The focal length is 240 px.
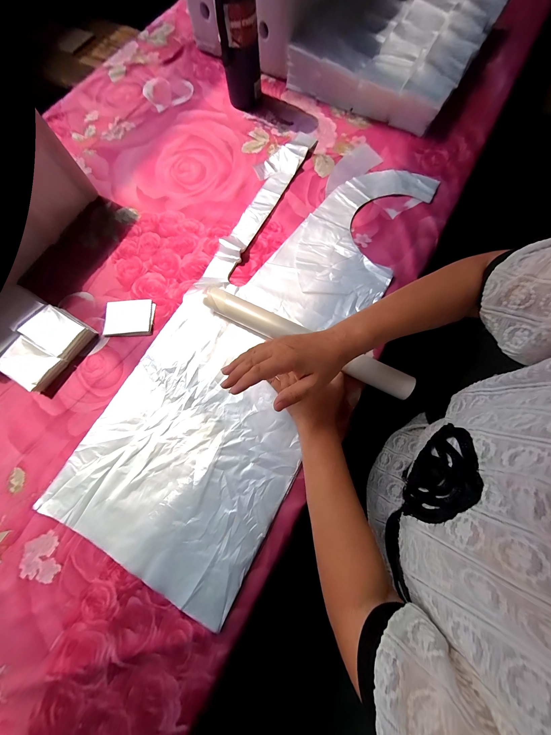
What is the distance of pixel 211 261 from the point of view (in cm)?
44.5

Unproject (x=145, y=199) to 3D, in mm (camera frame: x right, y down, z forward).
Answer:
(-267, -345, 485)

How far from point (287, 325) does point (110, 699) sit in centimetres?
52.7

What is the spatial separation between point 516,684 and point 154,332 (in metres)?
0.50

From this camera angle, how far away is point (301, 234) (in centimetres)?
45.6

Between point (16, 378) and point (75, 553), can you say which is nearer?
point (75, 553)

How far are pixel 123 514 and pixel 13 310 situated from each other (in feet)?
1.23

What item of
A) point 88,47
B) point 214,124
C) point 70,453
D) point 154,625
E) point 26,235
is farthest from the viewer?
point 88,47

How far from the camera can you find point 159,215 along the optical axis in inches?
18.66

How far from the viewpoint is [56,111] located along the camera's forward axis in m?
0.54

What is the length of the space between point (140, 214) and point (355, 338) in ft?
1.65

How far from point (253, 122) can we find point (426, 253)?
1.580ft

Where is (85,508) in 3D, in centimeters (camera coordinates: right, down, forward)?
(-27.1, 20.1, 33.6)

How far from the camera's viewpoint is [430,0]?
51.7 cm

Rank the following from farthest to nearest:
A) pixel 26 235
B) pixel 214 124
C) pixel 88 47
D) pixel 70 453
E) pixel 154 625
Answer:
pixel 88 47
pixel 214 124
pixel 26 235
pixel 70 453
pixel 154 625

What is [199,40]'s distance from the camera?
0.57m

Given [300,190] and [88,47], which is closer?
[300,190]

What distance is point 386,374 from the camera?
0.36 m

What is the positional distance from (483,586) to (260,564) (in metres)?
0.27

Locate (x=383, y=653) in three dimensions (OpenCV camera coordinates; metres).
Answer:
(0.078, 0.205, 0.169)

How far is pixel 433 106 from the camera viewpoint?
470 mm

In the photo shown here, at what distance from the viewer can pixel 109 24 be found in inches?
36.19

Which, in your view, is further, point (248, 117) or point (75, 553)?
point (248, 117)
